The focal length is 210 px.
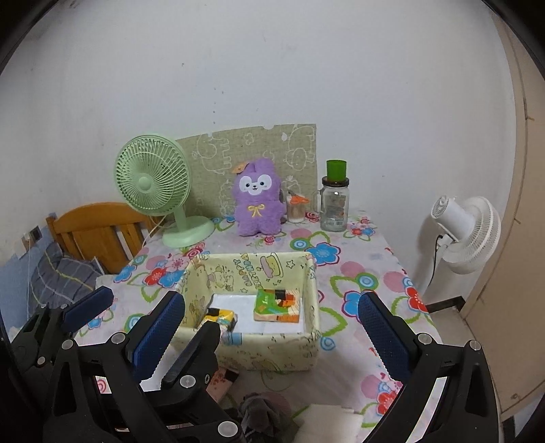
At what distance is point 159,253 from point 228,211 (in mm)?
271

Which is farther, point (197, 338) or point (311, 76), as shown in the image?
point (311, 76)

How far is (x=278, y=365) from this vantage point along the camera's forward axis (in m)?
0.229

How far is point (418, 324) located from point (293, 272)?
24.0 centimetres

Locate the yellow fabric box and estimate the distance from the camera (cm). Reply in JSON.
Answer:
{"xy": [272, 350], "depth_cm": 20.7}

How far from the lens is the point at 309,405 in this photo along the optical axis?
0.183m

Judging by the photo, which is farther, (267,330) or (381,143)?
(381,143)

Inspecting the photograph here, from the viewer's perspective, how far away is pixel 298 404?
0.648 feet

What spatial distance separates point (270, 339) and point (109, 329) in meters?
0.351

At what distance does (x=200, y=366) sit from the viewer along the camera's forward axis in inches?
3.06

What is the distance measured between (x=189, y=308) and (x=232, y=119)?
0.520m

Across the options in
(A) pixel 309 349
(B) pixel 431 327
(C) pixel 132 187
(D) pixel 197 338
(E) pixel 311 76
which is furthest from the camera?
(E) pixel 311 76

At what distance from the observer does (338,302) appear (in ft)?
1.120

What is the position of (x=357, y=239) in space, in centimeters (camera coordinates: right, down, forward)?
(22.4, 1.5, 50.8)

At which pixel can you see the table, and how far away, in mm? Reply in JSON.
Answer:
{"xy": [368, 270], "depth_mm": 404}

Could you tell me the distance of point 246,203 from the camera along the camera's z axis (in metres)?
0.551

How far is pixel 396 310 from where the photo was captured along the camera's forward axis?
30.1 centimetres

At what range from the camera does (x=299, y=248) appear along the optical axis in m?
0.501

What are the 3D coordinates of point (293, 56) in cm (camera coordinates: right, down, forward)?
(6.3, -50.3, 43.6)
